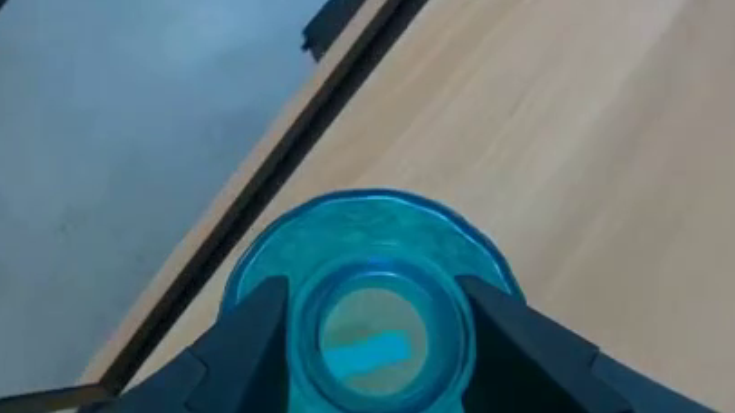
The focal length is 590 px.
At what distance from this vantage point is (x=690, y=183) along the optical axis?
23.1 cm

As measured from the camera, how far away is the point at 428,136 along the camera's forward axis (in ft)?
0.811

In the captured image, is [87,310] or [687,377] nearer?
[687,377]

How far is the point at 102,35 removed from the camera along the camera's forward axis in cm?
127.2

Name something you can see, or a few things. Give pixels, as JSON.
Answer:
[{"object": "teal vase", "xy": [362, 346]}]

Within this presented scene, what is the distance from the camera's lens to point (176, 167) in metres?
1.182

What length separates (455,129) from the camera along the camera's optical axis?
0.247 metres

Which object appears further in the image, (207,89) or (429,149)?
(207,89)

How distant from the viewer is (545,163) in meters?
0.240

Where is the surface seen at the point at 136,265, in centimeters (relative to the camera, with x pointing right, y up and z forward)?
(-47.1, -12.0, 115.4)

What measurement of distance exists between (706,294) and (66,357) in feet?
3.953

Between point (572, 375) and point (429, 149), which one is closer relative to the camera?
point (572, 375)

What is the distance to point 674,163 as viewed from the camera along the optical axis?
23.3 centimetres

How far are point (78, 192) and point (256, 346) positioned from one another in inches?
50.53

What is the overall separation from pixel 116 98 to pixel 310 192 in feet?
3.746

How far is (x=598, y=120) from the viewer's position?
0.240 metres

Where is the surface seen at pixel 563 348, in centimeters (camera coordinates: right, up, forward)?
(2.5, -1.8, 7.8)

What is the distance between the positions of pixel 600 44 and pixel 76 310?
3.857ft
